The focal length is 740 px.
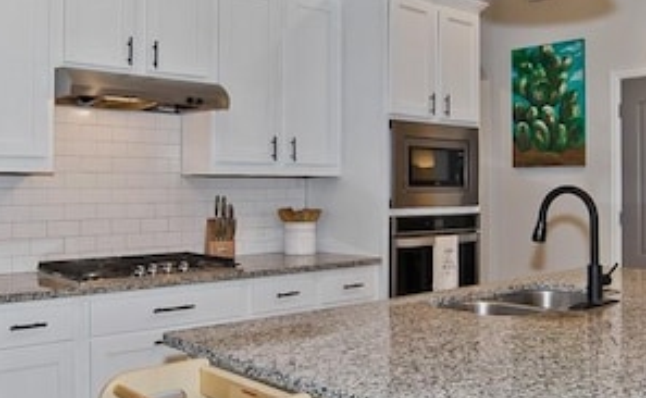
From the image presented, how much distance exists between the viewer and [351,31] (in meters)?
4.37

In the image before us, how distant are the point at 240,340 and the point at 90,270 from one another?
1.62 m

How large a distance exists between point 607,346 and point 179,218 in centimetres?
276

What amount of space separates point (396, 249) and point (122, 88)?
5.70ft

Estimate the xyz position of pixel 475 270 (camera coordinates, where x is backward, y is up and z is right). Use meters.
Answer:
(-4.63, -0.46, 0.97)

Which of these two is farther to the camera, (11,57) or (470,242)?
(470,242)

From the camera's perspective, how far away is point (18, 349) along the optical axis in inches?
116

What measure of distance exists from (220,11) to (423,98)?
1294mm

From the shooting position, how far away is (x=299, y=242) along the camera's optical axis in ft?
14.3

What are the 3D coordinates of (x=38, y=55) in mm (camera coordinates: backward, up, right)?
(-3278, 613, -1215)

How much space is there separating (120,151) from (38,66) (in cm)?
72

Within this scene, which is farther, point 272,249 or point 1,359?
point 272,249

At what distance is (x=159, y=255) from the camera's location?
12.9ft

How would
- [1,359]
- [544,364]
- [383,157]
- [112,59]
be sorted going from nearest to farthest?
1. [544,364]
2. [1,359]
3. [112,59]
4. [383,157]

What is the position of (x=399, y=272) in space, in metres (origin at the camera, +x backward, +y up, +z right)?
(-4.22, -0.43, 0.44)

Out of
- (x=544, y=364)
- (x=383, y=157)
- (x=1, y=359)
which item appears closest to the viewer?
(x=544, y=364)

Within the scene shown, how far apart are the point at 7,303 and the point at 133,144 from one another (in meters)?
1.26

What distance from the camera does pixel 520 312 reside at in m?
2.58

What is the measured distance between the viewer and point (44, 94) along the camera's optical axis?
10.8ft

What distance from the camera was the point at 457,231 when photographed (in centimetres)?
456

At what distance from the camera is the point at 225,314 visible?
350 cm

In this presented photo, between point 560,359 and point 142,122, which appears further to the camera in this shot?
point 142,122

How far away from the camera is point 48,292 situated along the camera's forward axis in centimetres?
298
